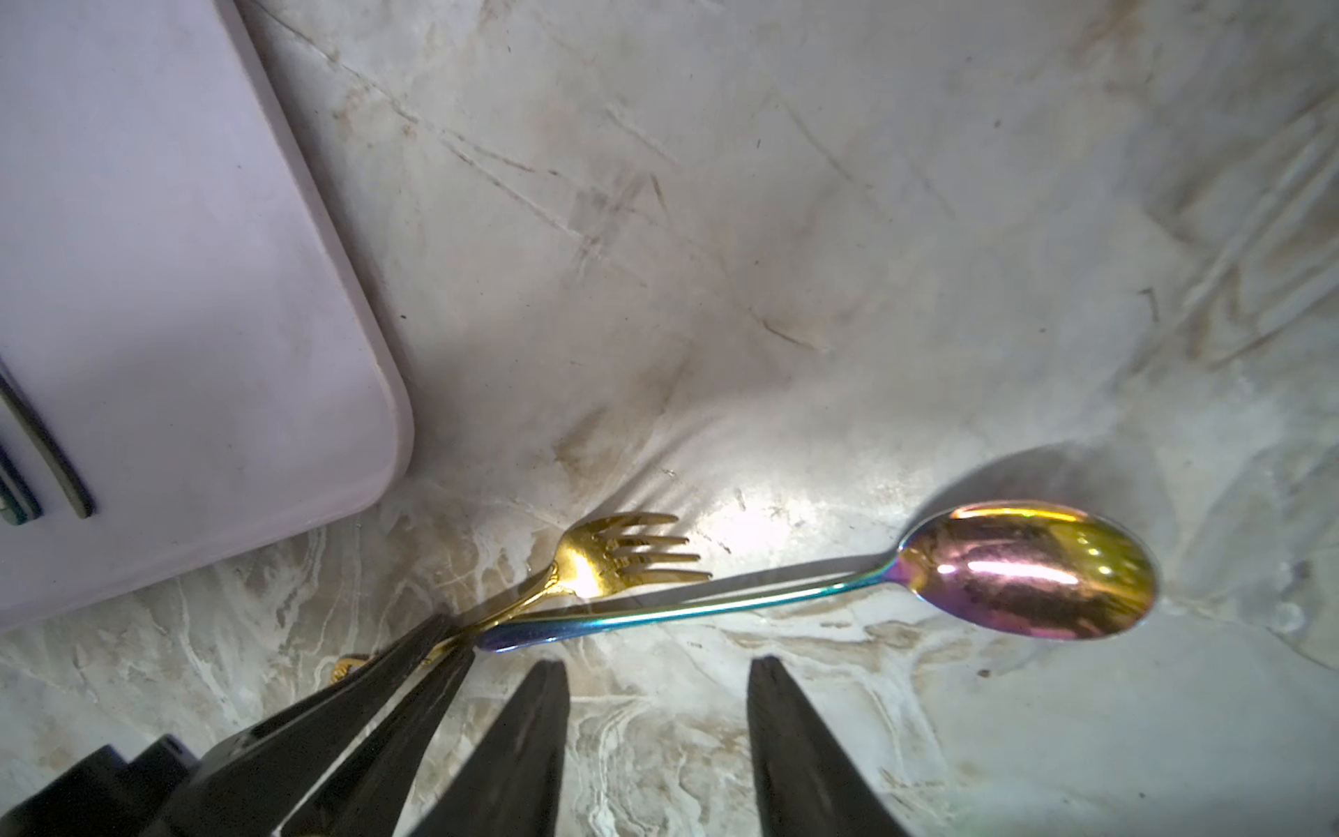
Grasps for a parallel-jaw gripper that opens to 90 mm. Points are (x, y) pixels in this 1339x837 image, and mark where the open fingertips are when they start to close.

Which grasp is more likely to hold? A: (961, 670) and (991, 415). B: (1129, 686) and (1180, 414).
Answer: A

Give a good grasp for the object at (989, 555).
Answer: [[981, 647], [1028, 446]]

